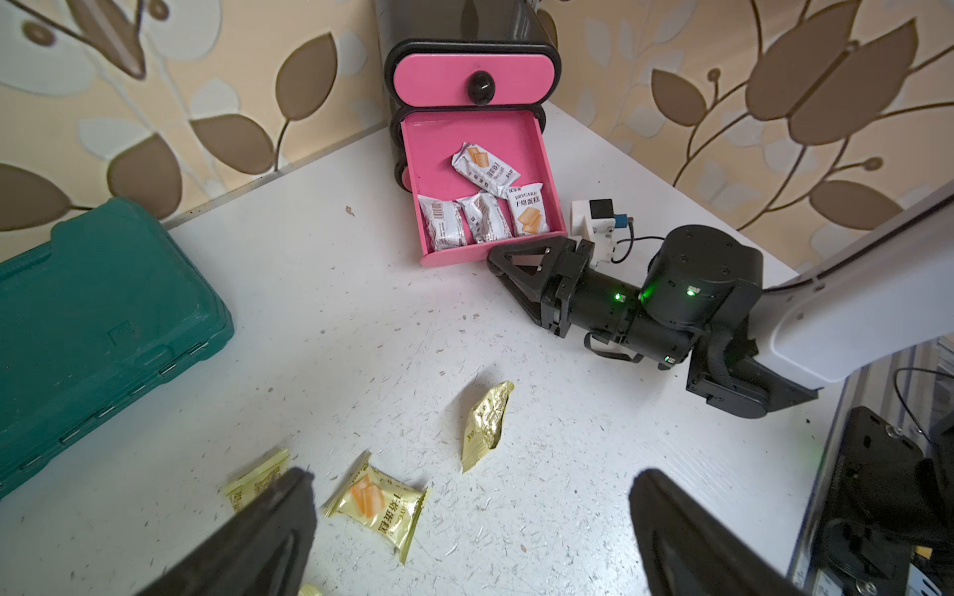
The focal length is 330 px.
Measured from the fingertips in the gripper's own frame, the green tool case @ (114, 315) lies 0.316 metres left, 0.057 metres down and 0.190 metres forward.
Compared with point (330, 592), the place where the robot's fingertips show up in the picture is higher.
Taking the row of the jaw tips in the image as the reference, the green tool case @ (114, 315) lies above it.
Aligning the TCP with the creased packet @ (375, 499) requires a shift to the left.
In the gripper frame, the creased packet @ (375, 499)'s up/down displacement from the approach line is 0.182 metres down.
